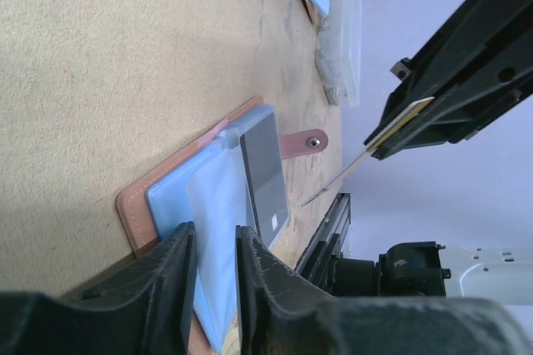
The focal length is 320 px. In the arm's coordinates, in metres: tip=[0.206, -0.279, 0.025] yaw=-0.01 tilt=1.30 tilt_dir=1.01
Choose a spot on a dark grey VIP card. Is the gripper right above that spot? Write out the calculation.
Dark grey VIP card: at (259, 140)
Going straight down, the gripper lands at: (179, 229)
Error right in the picture: about 0.058 m
Error up in the picture: about 0.056 m
Picture right, in the arm's axes = (cos(yaw), sin(yaw)) = (cos(-0.01), sin(-0.01)) = (1.000, -0.010)
Picture up, in the arm's axes = (-sin(yaw), cos(yaw)) = (0.010, 1.000)
Move = error right * picture right + error up * picture up = 0.058 * (1.000, -0.010) + 0.056 * (0.010, 1.000) = (0.059, 0.055) m
Target = tip + move = (0.206, -0.279) + (0.059, 0.055) = (0.265, -0.224) m
Distance to move = sqrt(0.059^2 + 0.055^2) = 0.081 m
Lined up (within 0.02 m)? 0.081 >= 0.02, so no
